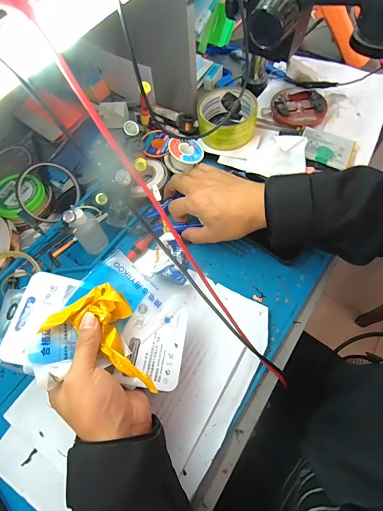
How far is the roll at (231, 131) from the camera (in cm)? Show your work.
Endpoints: (227, 87), (227, 151)
Real size ≈ 9.9 cm
Apparent size = 151 − 87 = 64 px
Focal length ≈ 290 px
Depth = focal length × real size ÷ apparent size = 290 × 9.9 ÷ 64 = 44.9 cm
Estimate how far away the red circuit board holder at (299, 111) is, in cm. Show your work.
Endpoints: (270, 107), (327, 107)
Real size ≈ 9.3 cm
Apparent size = 327 − 270 = 57 px
Depth = focal length × real size ÷ apparent size = 290 × 9.3 ÷ 57 = 47.3 cm
